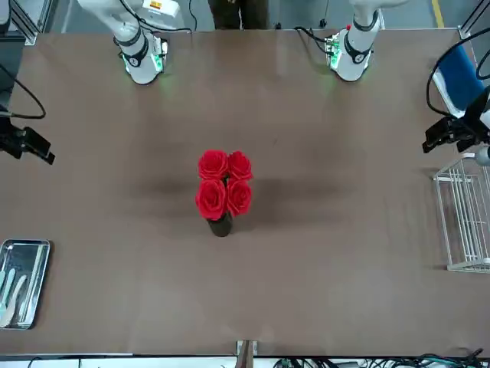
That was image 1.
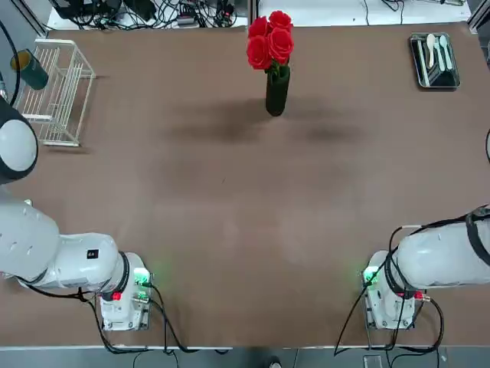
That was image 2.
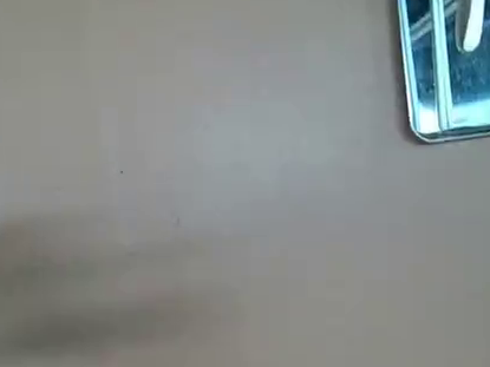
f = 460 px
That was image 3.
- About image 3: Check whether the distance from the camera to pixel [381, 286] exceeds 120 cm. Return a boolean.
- False
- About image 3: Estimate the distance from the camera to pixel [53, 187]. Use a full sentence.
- Measured from the camera, pixel [53, 187] is 58.1 cm away.
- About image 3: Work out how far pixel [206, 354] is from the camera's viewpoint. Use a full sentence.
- Pixel [206, 354] lies at roughly 59.0 cm from the camera.
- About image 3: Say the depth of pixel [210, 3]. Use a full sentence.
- Pixel [210, 3] is at a depth of 60.2 cm.
